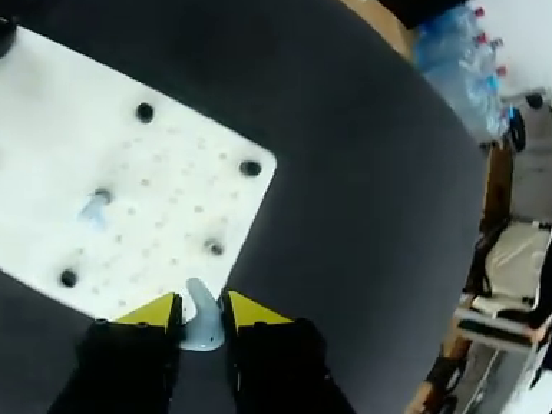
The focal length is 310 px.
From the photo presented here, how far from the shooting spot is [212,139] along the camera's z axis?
0.197 meters

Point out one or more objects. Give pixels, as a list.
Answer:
- small pale earbud [200,320]

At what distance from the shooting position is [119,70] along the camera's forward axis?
169mm

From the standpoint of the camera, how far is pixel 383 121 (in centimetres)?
28.0

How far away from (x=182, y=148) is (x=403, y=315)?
0.298 meters

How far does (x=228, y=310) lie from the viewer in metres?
0.106

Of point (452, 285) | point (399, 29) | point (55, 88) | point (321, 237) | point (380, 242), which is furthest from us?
point (399, 29)

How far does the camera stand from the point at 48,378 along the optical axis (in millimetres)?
154

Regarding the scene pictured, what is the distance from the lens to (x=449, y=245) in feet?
1.160

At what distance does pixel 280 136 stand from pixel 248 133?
2.6 centimetres

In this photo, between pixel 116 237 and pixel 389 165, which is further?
pixel 389 165

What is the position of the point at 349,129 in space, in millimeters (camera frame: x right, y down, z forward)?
(66, -67, 258)

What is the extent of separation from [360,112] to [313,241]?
0.410ft

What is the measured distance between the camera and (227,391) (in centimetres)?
22.1

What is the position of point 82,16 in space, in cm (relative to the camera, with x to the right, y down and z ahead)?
(-13.1, -13.7, 15.1)

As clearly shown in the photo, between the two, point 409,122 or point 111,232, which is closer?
point 111,232

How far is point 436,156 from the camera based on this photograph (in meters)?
0.328

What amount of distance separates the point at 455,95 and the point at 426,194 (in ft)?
4.083
